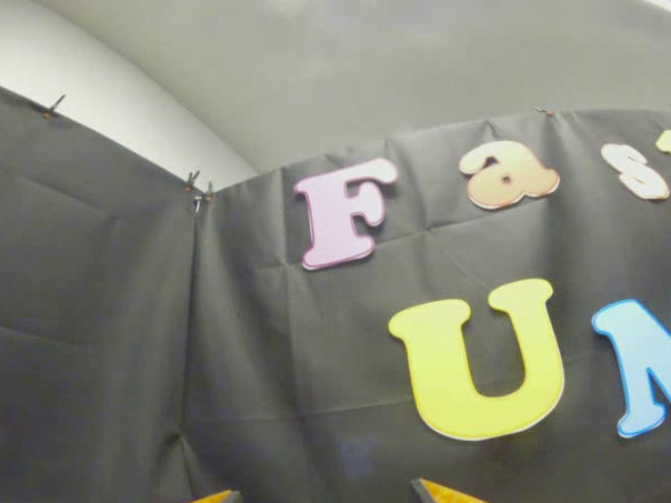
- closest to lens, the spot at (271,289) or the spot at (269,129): the spot at (271,289)
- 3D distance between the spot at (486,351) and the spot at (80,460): 83.2 cm
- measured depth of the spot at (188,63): 177.7 cm
